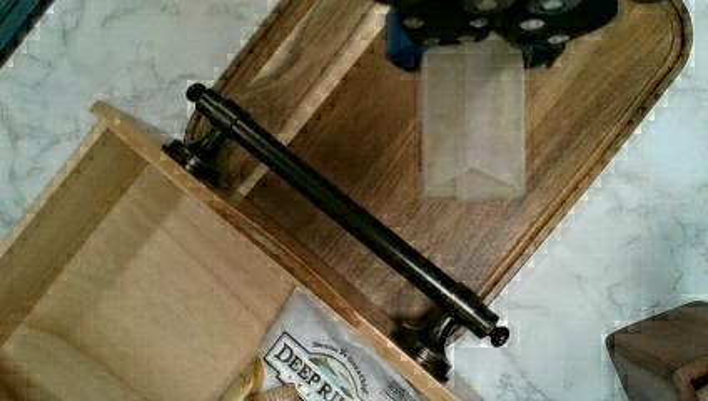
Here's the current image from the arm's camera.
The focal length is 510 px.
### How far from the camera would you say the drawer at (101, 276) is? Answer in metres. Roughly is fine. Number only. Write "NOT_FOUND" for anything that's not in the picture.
0.47

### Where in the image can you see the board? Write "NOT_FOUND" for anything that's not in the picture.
(585, 126)

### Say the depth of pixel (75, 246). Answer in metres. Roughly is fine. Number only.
0.46

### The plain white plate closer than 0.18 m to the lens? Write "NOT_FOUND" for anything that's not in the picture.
NOT_FOUND

